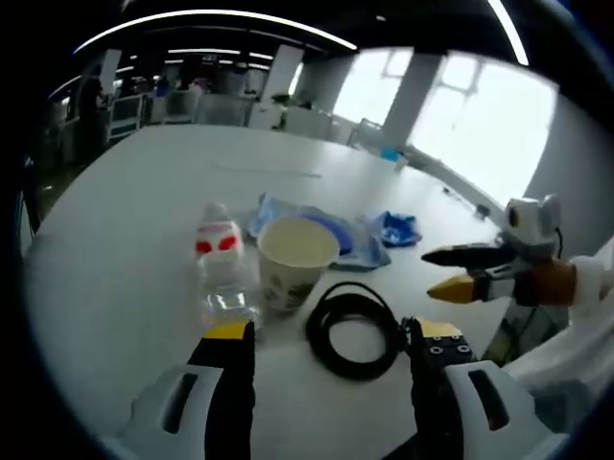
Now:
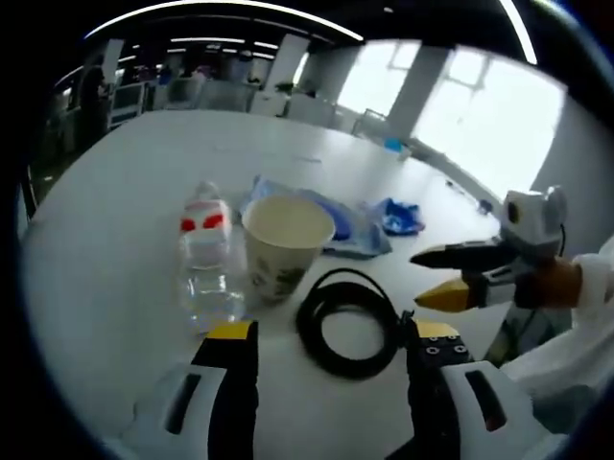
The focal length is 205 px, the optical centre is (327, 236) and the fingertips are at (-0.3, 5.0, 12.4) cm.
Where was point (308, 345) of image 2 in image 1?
[317, 351]
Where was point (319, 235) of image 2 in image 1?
[326, 254]
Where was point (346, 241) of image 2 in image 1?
[348, 254]
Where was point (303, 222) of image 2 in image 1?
[310, 243]
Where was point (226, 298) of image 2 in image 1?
[243, 312]
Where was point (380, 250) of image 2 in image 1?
[380, 262]
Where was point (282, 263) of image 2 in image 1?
[293, 279]
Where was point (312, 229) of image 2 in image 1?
[318, 249]
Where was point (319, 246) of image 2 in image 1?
[326, 264]
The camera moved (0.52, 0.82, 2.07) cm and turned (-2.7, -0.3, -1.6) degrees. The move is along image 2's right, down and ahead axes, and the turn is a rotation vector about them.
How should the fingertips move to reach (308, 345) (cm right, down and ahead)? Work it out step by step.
Same point in image 1: (317, 351)
Lens distortion: too large to triangulate
Depth by eye ≈ 15.7 cm
Right of the camera ≈ -1.6 cm
Down from the camera ≈ 9.4 cm
Offset = (right, down, depth) − fingertips = (-1.6, 9.4, 15.7) − (-0.3, 5.0, 12.4) = (-1.3, 4.4, 3.3) cm
If I closed now, would that point be between the fingertips? no
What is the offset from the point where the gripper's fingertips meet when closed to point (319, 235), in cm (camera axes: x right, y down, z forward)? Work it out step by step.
Same point in image 1: (326, 254)
Lens distortion: small
With the camera's turn undone = (326, 254) rotated by (2.7, 0.3, 1.6) degrees = (327, 244)
Shift in y = 244 − 235 = 9 px, too small to triangulate
Depth by eye ≈ 17.2 cm
Right of the camera = (x − centre x) × depth ÷ focal length = (319 − 327) × 17.2 ÷ 205 = -0.7 cm
Down from the camera = (y − centre y) × depth ÷ focal length = (235 − 236) × 17.2 ÷ 205 = -0.1 cm
Offset = (right, down, depth) − fingertips = (-0.7, -0.1, 17.2) − (-0.3, 5.0, 12.4) = (-0.4, -5.1, 4.8) cm
If I closed now, would that point be between the fingertips? no
